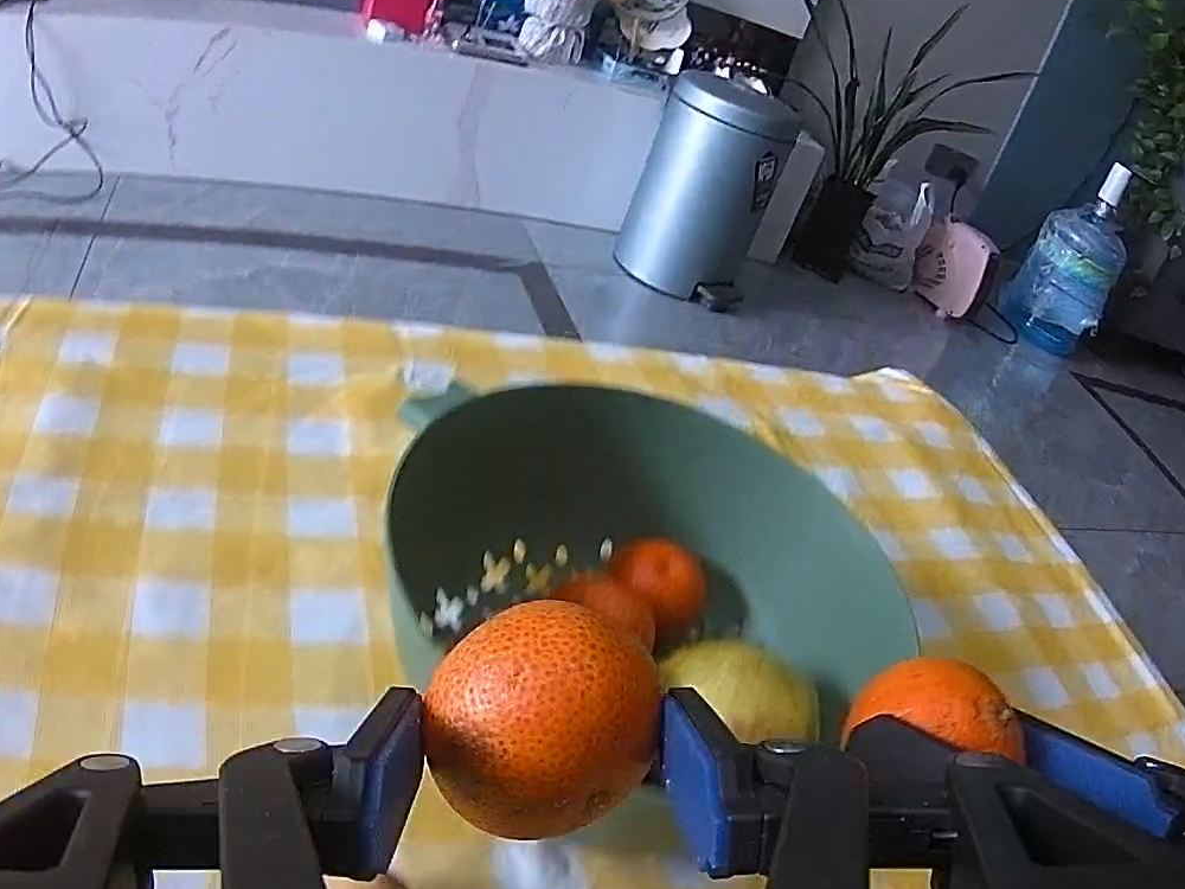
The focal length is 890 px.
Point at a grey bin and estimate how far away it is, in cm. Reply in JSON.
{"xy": [721, 148], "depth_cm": 146.5}
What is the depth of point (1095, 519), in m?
1.55
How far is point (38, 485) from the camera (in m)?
0.34
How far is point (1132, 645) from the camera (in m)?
0.49
